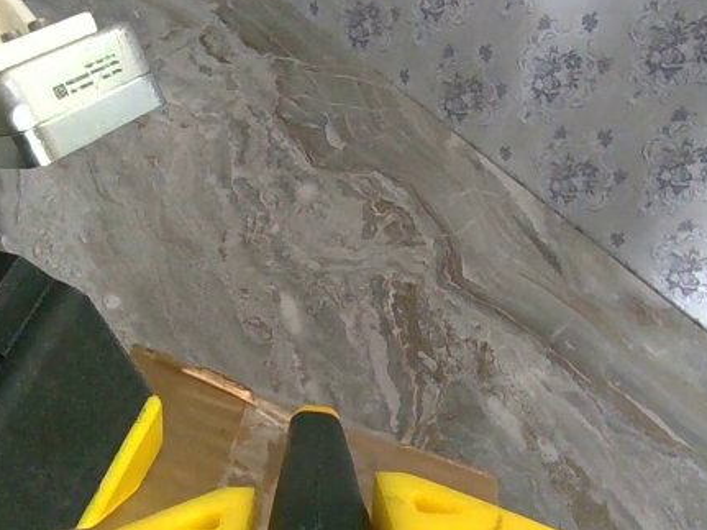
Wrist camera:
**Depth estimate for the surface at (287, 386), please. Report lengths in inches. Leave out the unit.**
15.5

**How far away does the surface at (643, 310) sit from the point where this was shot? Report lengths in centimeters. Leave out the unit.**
51.9

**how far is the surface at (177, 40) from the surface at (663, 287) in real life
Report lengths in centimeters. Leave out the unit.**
46.1

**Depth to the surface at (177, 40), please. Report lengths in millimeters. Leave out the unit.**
559

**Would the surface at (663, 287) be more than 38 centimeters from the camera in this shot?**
Yes

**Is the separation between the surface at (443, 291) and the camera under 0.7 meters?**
Yes

